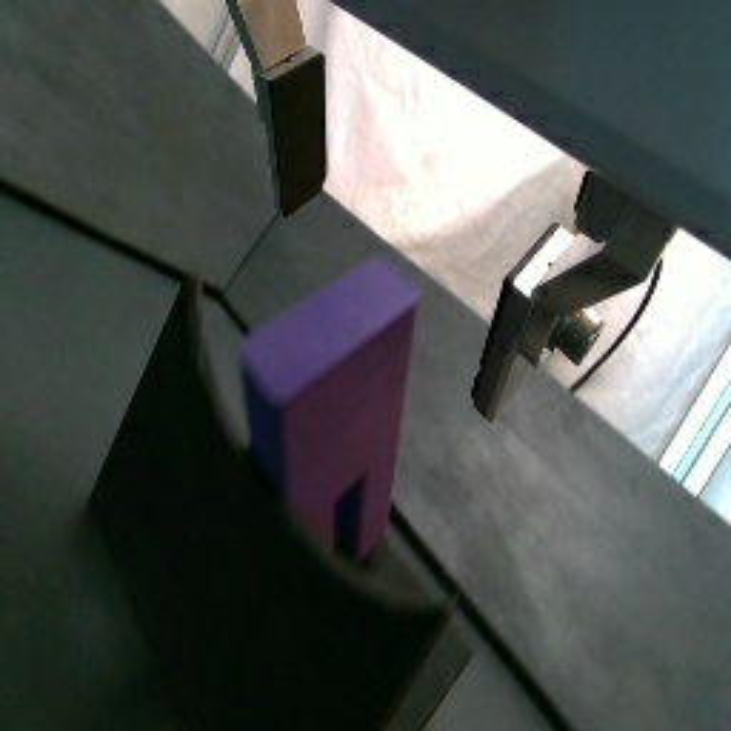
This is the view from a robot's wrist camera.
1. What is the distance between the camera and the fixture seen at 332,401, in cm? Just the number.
12.4
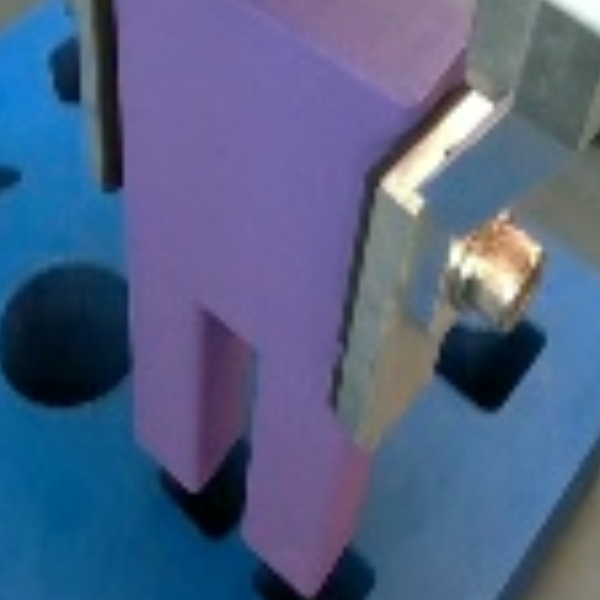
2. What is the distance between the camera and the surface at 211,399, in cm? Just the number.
18.6
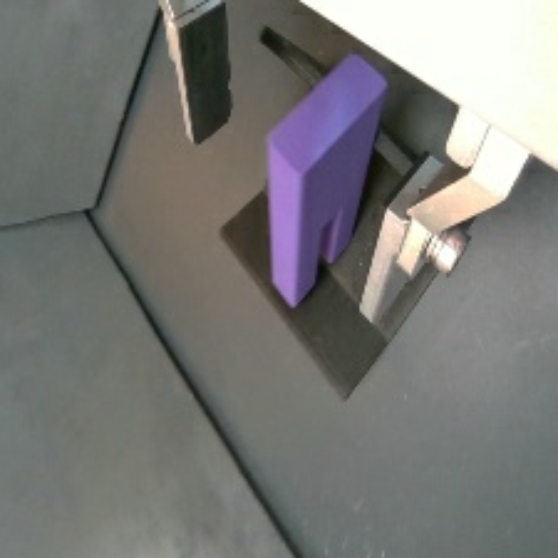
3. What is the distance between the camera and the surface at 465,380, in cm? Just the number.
23.2
